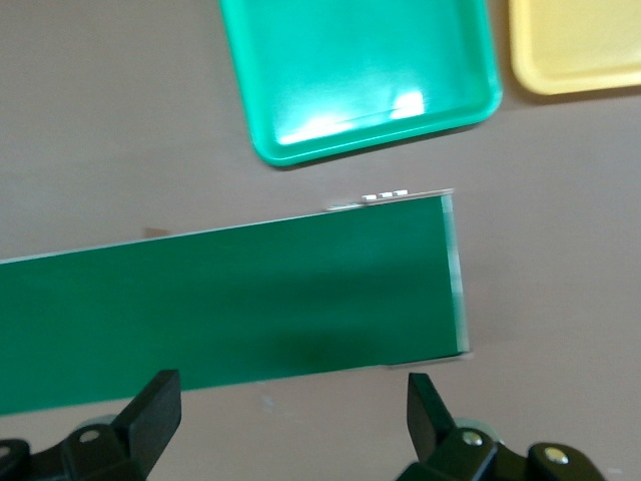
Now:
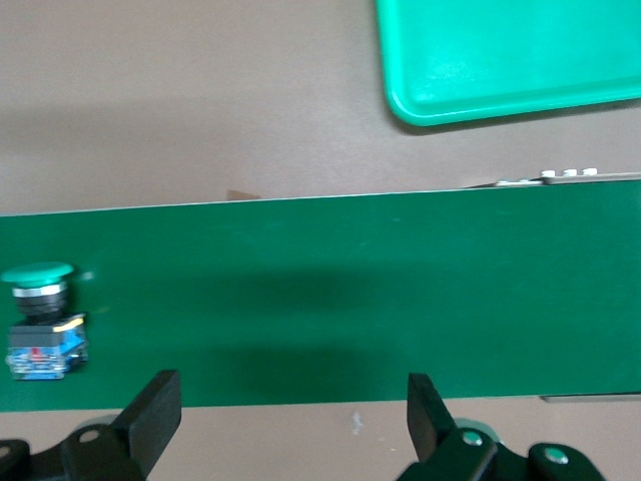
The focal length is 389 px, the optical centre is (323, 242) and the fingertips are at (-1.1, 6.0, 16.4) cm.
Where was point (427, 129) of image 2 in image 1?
[290, 167]
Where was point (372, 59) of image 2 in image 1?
[243, 116]
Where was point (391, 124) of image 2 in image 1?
[264, 165]
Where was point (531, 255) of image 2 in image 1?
[362, 259]
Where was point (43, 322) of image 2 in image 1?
out of view
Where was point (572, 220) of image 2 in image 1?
[389, 231]
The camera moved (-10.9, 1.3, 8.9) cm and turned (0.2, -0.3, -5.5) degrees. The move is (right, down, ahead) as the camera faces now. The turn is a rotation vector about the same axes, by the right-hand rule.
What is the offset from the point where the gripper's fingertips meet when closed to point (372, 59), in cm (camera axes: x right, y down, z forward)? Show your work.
In image 1: (243, 116)
Lens distortion: small
With the camera's turn undone = (243, 116) rotated by (-0.2, 0.3, 5.5) degrees = (258, 111)
Shift in x = 258 - 372 = -114 px
Pixels from centre = 258 - 323 = -65 px
Depth = (focal length * move right - pixels from centre * move ahead) / shift = (389 * (-10.9) - (-65) * 8.9) / (-114) = (-4240.1 - (-578.5)) / (-114) = -3661.6 / (-114) = 32.1 cm
Right of the camera = (x - centre x) * depth / focal length = (372 - 323) * 32.1 / 389 = 4.0 cm
Down from the camera = (y - centre y) * depth / focal length = (59 - 242) * 32.1 / 389 = -15.1 cm
From the fingertips = (right, down, depth) - fingertips = (4.0, -15.1, 32.1) - (-1.1, 6.0, 16.4) = (5.1, -21.1, 15.7) cm
Between the fingers? no
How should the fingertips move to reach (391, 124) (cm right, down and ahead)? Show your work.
In image 1: (264, 165)
Lens distortion: small
With the camera's turn undone = (264, 165) rotated by (-0.2, 0.3, 5.5) degrees = (274, 161)
Shift in x = 274 - 391 = -117 px
Pixels from centre = 274 - 323 = -49 px
Depth = (focal length * move right - pixels from centre * move ahead) / shift = (389 * (-10.9) - (-49) * 8.9) / (-117) = (-4240.1 - (-436.1)) / (-117) = -3804 / (-117) = 32.5 cm
Right of the camera = (x - centre x) * depth / focal length = (391 - 323) * 32.5 / 389 = 5.7 cm
Down from the camera = (y - centre y) * depth / focal length = (124 - 242) * 32.5 / 389 = -9.9 cm
From the fingertips = (right, down, depth) - fingertips = (5.7, -9.9, 32.5) - (-1.1, 6.0, 16.4) = (6.8, -15.9, 16.1) cm
Between the fingers? no
